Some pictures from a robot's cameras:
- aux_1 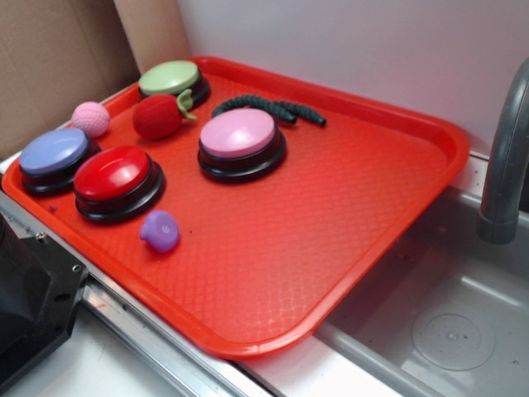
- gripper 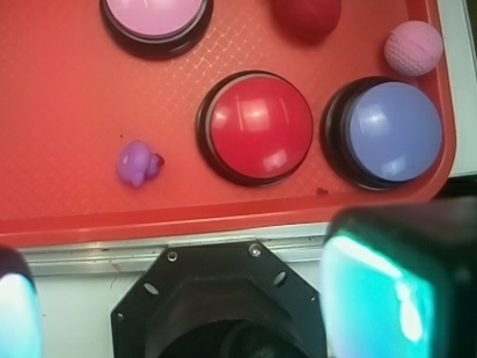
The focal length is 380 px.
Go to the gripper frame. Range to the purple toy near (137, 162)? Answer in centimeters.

26.7

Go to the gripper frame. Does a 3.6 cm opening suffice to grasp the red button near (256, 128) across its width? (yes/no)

No.

